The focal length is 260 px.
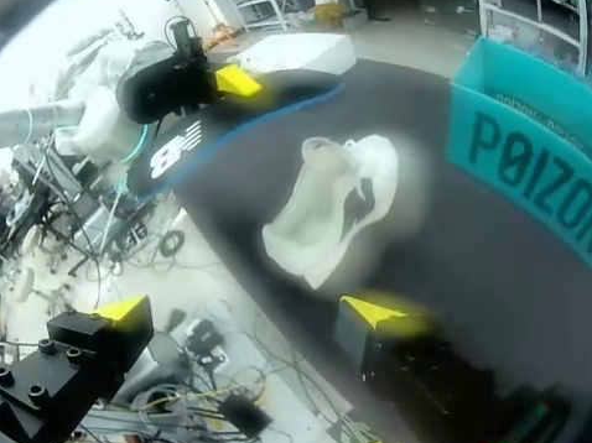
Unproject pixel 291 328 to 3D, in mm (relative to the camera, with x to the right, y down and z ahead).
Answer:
(-2, 151, 349)

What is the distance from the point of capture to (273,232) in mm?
330

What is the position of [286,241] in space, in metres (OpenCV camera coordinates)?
(-0.011, 0.024, 0.313)

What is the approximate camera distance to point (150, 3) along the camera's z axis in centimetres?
271.8

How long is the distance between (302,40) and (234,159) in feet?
1.586

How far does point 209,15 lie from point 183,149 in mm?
5279

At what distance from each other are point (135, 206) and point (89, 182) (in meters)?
0.660

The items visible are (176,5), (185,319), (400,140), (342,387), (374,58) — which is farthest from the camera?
(176,5)

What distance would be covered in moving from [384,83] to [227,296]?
1.141 m

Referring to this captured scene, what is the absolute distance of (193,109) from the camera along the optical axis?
269mm

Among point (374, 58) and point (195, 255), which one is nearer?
point (195, 255)

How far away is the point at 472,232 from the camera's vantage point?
0.339m

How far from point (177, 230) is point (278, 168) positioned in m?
1.351

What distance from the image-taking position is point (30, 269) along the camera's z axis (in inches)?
50.07

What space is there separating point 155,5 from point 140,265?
435.4 centimetres

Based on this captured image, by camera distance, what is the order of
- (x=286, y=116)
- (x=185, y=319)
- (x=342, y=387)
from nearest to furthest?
(x=342, y=387), (x=286, y=116), (x=185, y=319)

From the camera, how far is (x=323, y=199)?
1.142ft

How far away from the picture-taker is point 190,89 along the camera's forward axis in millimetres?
247

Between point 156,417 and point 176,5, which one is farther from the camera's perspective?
point 176,5

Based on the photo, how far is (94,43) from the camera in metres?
0.942

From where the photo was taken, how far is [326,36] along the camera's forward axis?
2.172 feet

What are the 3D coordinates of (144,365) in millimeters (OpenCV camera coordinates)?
(-570, 596, 799)
